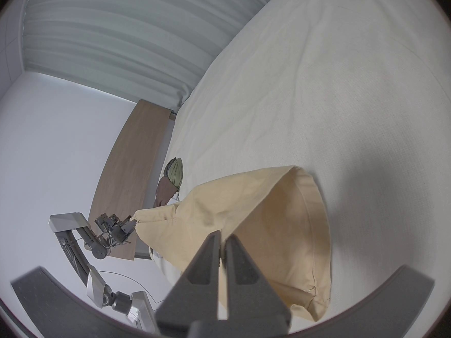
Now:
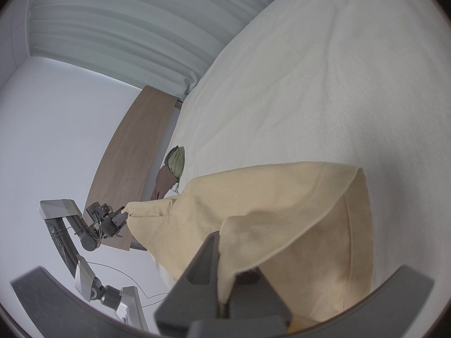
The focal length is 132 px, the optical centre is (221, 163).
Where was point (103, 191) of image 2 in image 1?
[105, 204]
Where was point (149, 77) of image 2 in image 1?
[143, 91]
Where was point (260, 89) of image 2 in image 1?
[244, 108]
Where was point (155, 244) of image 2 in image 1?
[162, 244]
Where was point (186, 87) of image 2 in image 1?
[179, 99]
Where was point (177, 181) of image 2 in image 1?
[178, 190]
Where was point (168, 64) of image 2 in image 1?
[161, 78]
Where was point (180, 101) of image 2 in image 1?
[174, 112]
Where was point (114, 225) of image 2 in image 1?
[123, 233]
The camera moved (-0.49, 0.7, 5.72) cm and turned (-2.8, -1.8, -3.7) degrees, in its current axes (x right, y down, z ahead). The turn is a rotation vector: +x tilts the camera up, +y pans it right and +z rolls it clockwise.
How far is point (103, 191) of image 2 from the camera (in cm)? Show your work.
In image 1: (105, 204)
Lens distortion: too large to triangulate
Depth by eye: about 75.4 cm
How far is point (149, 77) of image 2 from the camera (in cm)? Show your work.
In image 1: (143, 91)
Lens distortion: too large to triangulate
Depth by eye: about 107.7 cm
